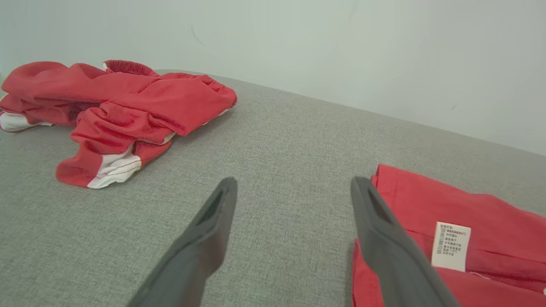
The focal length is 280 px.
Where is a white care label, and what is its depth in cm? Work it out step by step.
Location: (453, 234)
Endpoints: (447, 267), (454, 224)
Size in the image = √((454 − 447)² + (267 − 224)²) = 44 px
Actual size ≈ 3.2 cm
Depth = focal length × actual size / size in the image = 280 × 3.2 / 44 = 20.4 cm
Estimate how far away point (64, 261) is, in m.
0.180
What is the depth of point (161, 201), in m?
0.226
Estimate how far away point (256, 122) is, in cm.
34.4
